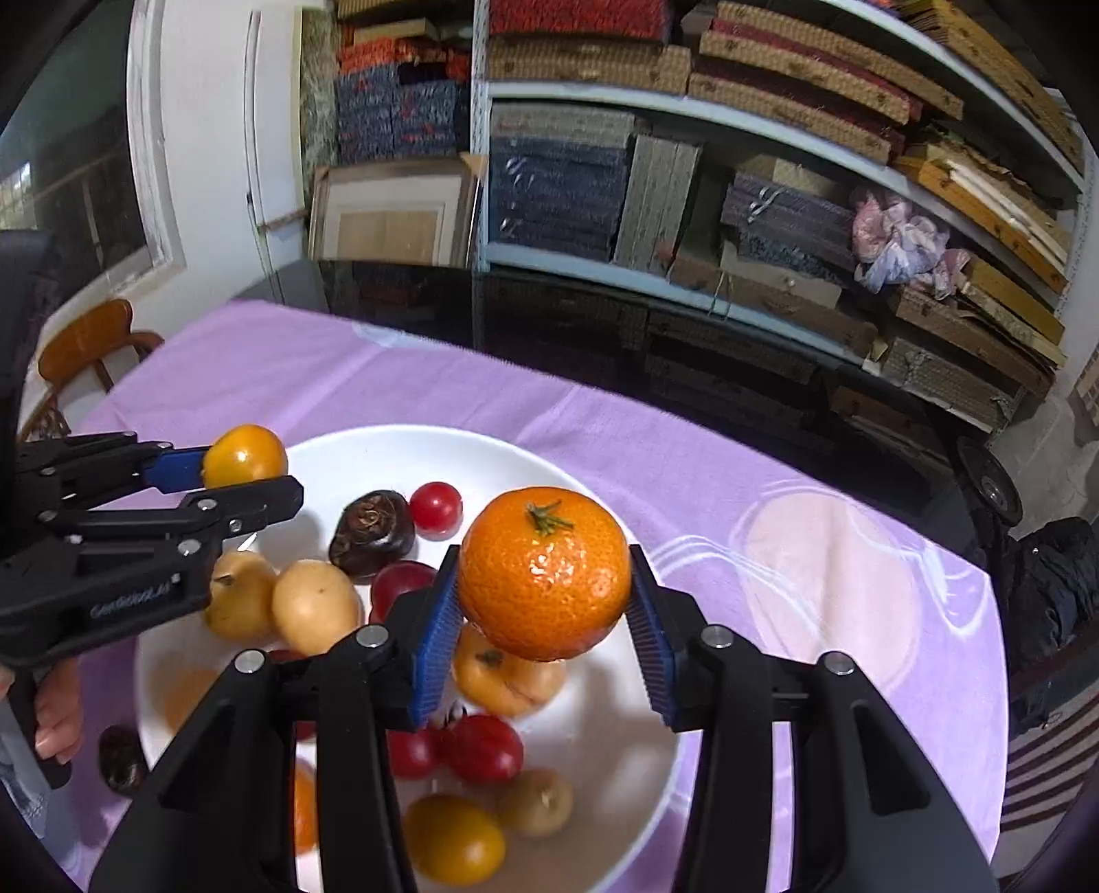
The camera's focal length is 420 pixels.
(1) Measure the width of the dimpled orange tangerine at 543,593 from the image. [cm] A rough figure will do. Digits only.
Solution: 4
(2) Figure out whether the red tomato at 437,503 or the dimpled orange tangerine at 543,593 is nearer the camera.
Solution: dimpled orange tangerine
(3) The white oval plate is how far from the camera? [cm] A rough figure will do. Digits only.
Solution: 15
